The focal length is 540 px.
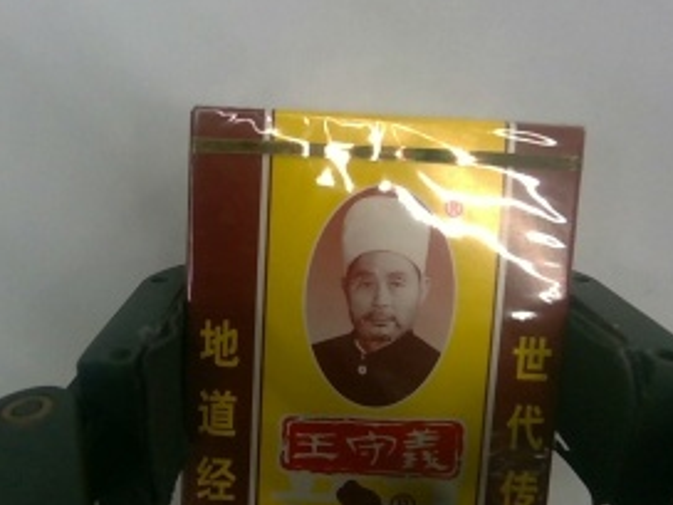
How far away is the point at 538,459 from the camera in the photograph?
0.247 ft

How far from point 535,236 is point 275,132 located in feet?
0.12

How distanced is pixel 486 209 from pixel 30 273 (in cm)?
8.8

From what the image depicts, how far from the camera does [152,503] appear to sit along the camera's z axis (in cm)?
6.5

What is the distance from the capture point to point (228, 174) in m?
0.07

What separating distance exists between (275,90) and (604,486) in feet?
0.28

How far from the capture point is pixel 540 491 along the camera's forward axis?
76 mm

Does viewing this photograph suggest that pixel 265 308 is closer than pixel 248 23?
Yes

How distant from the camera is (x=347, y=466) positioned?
7.4 cm

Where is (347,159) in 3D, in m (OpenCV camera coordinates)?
(0.001, -0.012, 0.070)

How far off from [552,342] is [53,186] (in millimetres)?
94

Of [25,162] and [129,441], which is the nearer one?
[129,441]

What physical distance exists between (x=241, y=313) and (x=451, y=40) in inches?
2.71

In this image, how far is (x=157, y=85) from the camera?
10.3 centimetres

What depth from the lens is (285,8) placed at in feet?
0.34

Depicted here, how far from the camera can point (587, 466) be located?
0.236 feet

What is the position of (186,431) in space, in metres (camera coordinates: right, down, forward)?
(-0.021, 0.025, 0.073)

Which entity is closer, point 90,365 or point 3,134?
point 90,365

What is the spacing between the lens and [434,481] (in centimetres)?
7.4

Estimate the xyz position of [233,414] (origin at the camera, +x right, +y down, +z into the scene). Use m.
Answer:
(-0.014, 0.022, 0.072)

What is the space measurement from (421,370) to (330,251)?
20mm
